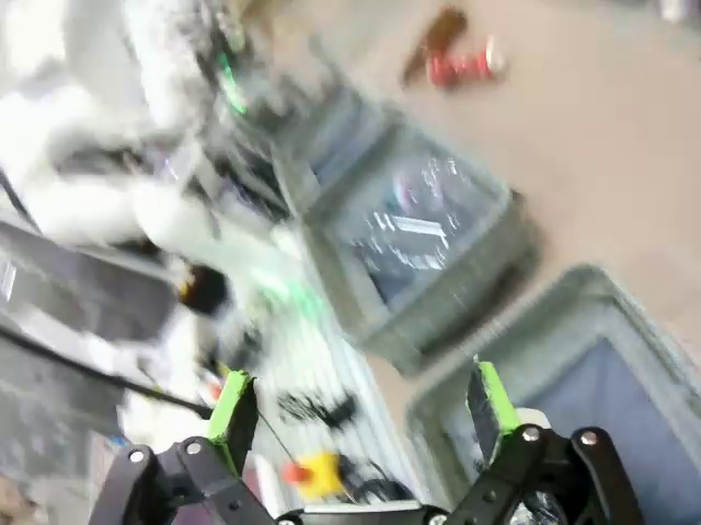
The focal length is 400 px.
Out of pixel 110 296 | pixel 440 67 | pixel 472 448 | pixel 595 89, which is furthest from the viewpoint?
pixel 110 296

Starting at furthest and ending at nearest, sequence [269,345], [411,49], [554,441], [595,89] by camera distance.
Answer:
[269,345], [411,49], [595,89], [554,441]

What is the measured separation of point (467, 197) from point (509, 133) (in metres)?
0.125

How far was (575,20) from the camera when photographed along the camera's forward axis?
0.464m

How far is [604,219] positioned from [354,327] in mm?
300

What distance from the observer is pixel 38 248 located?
3.223 m

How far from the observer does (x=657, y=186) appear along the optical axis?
316mm

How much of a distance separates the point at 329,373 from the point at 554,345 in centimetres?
51.4

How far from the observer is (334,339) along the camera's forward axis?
801mm

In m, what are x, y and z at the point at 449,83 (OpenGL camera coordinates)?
(0.170, 0.327, -0.625)

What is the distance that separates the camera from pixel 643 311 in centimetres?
22.4

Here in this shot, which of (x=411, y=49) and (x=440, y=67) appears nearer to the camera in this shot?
(x=440, y=67)

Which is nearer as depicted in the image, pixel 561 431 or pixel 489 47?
pixel 561 431

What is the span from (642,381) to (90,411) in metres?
3.313

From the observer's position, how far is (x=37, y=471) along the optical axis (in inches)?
76.24

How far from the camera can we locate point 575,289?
0.302 m

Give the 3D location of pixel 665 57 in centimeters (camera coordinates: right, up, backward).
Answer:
(39.8, 27.2, -33.6)

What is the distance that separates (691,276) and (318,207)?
0.497 metres

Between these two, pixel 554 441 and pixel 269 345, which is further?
pixel 269 345

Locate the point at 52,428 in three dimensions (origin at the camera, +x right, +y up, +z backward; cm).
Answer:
(-222.0, -116.1, -218.7)

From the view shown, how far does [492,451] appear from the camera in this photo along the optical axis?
0.105m

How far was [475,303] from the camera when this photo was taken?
38.6 centimetres

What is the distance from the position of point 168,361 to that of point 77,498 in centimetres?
221.0
